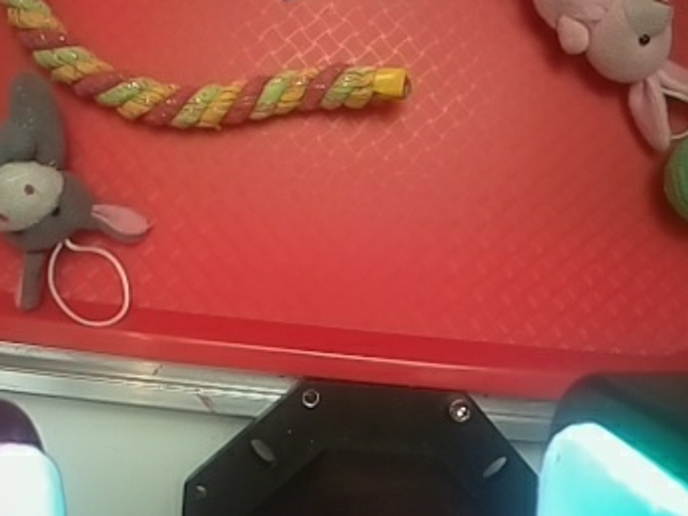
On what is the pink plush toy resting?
On the red surface
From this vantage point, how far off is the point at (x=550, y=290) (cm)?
Roughly 29.3 cm.
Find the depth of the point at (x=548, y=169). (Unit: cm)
Roughly 29.1 cm.
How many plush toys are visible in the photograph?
Two
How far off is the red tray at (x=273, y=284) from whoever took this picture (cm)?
Roughly 28.5 cm.
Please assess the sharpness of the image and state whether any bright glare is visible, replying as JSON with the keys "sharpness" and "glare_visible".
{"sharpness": "slightly soft", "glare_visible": true}
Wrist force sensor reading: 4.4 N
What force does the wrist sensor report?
4.4 N
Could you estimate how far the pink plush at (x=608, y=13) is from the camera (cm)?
Roughly 26.6 cm.
